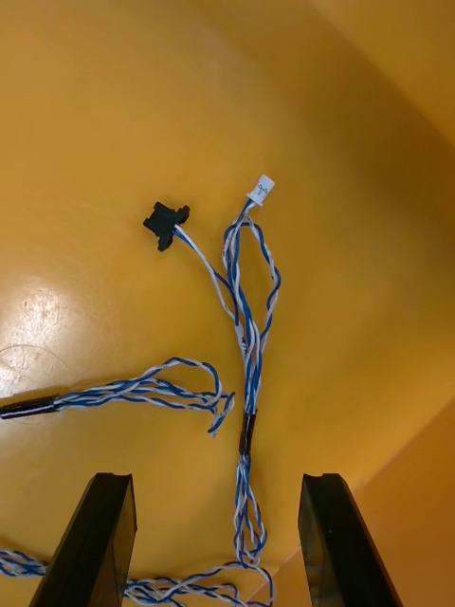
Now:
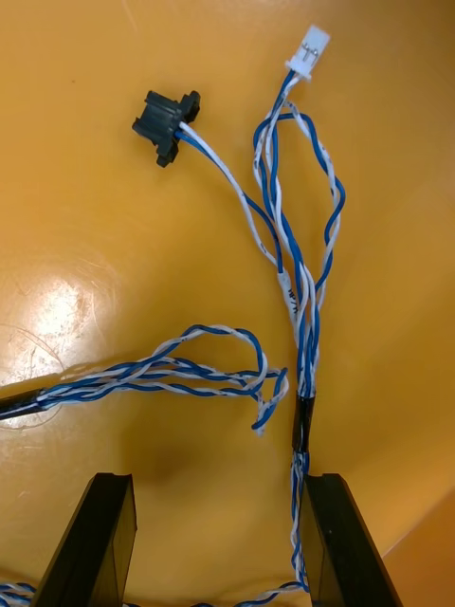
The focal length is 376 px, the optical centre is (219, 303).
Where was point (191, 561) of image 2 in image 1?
[154, 539]
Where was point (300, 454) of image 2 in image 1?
[244, 456]
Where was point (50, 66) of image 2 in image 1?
[92, 179]
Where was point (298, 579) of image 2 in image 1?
[238, 558]
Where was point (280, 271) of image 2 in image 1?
[236, 324]
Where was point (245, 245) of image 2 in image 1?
[213, 304]
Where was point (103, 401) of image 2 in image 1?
[101, 407]
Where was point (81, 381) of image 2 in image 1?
[88, 391]
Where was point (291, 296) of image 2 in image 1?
[243, 341]
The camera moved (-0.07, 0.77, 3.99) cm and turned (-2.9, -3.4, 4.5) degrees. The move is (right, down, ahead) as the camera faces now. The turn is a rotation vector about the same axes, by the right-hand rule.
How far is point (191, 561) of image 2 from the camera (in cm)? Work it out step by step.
Match in image 1: (154, 539)
Lens distortion: too large to triangulate
Depth by eye ≈ 12.3 cm
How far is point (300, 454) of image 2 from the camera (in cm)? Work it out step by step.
Match in image 1: (244, 456)
Lens distortion: small
With the camera's turn undone = (244, 456) rotated by (2.9, 3.4, -4.5) degrees = (277, 432)
Disparity in x = 277 - 300 = -23 px
Pixels from centre = 277 - 219 = 58 px
Depth = (focal length · move right - pixels from centre · move ahead) / disparity = (376 · (-0.07) - 58 · 3.99) / (-23) = (-26.32 - 231.42) / (-23) = -257.74 / (-23) = 11.2 cm
